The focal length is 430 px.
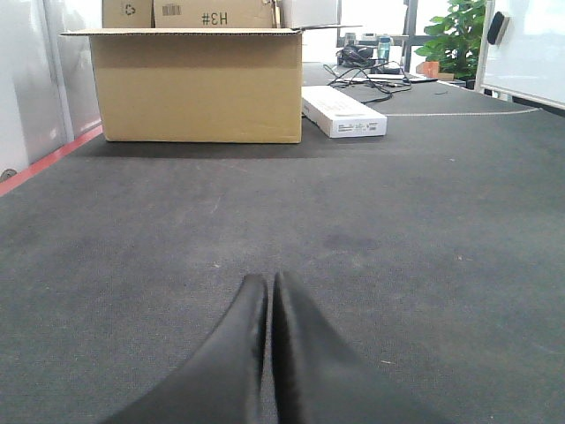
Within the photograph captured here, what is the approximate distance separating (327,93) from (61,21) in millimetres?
779

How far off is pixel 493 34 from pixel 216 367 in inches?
74.65

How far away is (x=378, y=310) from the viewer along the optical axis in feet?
1.37

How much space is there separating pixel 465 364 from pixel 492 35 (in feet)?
5.39

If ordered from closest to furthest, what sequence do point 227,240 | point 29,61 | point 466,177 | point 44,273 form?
1. point 44,273
2. point 227,240
3. point 466,177
4. point 29,61

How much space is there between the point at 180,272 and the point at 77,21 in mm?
962

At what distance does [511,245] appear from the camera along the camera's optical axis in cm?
53.9

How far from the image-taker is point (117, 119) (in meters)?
1.01

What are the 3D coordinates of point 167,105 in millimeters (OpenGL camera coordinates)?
(-242, 196, -988)

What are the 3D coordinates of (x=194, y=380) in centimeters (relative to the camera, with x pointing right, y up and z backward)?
(-1.3, -2.9, -6.9)

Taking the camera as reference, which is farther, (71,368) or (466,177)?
(466,177)

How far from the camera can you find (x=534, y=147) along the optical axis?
0.97 meters

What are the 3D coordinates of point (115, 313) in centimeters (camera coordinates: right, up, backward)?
(-15.1, -11.5, -41.7)

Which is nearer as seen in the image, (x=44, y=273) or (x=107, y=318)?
(x=107, y=318)

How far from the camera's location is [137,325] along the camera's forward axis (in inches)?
15.71

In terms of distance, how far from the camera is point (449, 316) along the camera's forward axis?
1.341ft

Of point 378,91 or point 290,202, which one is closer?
point 290,202

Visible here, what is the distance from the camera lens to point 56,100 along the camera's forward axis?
3.436ft

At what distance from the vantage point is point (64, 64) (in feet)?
3.55

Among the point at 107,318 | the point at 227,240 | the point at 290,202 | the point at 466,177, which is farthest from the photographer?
the point at 466,177

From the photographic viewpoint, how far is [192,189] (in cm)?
73.2

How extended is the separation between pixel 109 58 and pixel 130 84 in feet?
0.21

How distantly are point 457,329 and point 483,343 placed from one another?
0.074 feet
